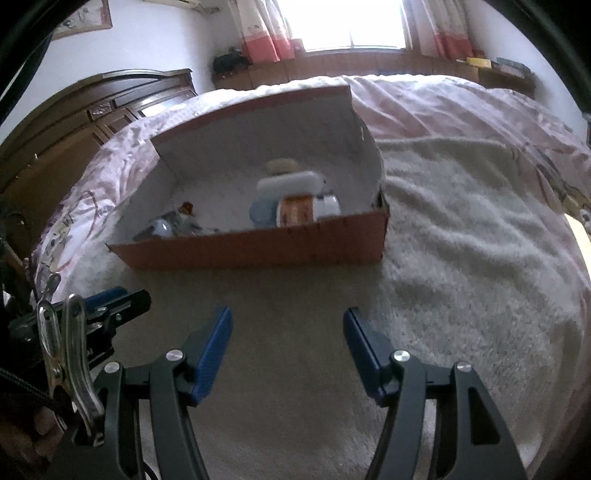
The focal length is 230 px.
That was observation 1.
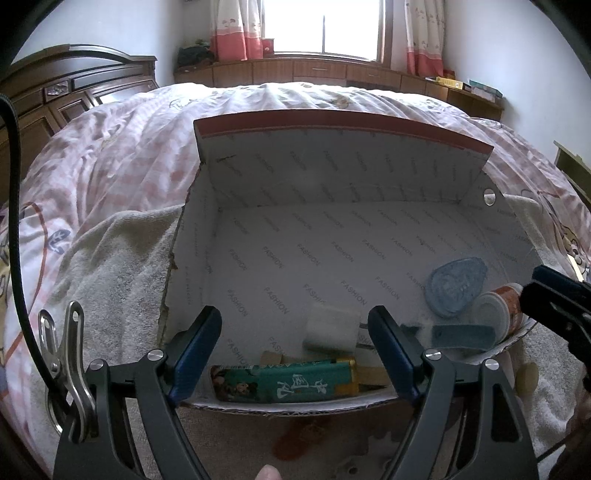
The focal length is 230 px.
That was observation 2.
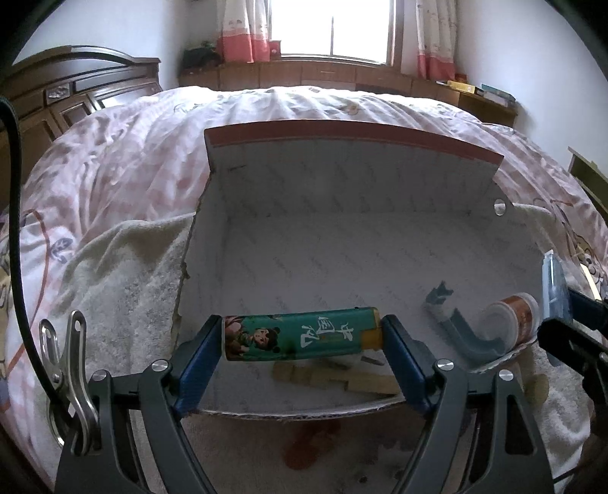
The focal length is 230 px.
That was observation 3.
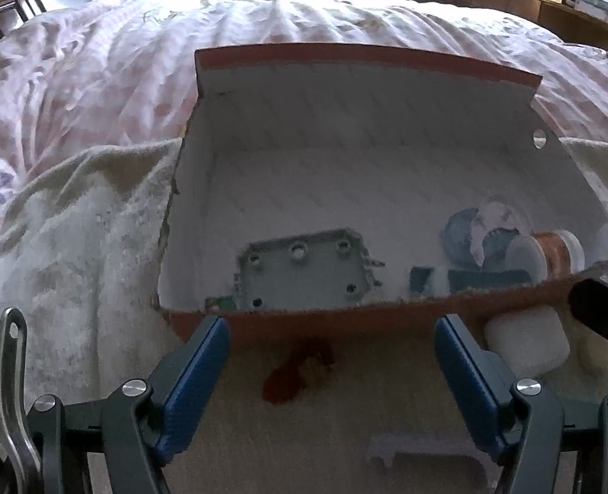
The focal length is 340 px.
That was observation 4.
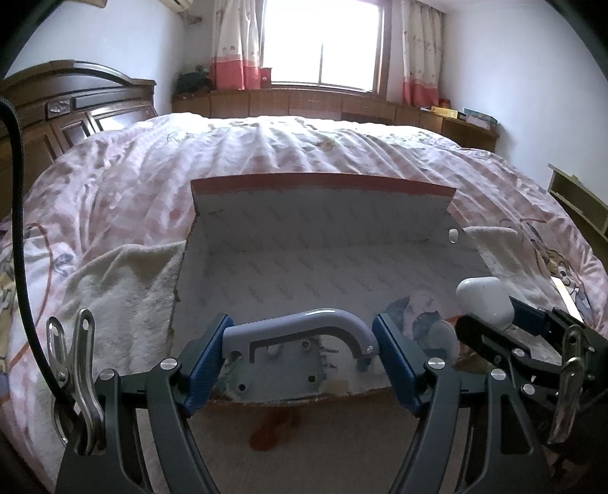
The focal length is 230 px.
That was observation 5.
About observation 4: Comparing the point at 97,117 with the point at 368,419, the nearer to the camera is the point at 368,419.
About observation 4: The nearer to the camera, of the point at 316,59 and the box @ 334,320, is the box @ 334,320.
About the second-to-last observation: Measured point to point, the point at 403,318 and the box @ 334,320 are 0.034m apart.
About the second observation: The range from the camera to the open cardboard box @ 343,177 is 0.182m.
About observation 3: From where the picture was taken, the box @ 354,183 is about 0.184m away.
